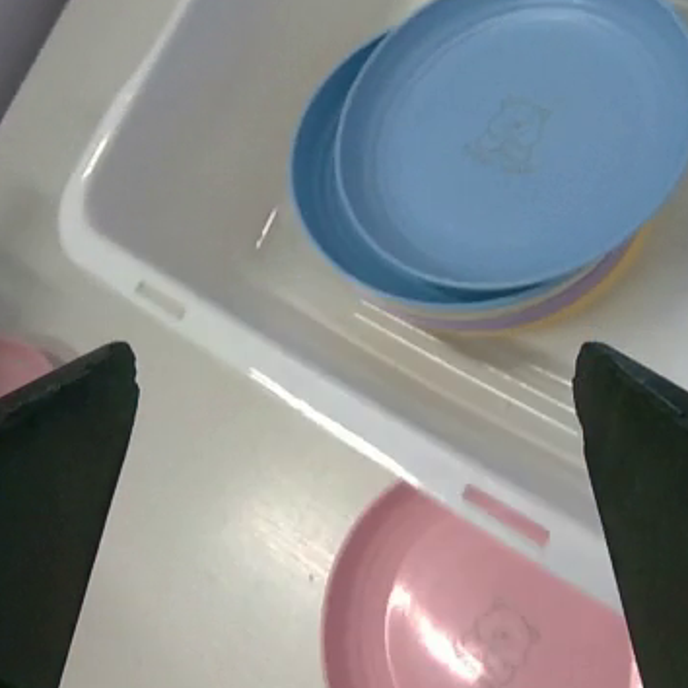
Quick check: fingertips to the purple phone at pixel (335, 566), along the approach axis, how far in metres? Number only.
purple phone not found
Find the bin and give the pixel.
(189, 296)
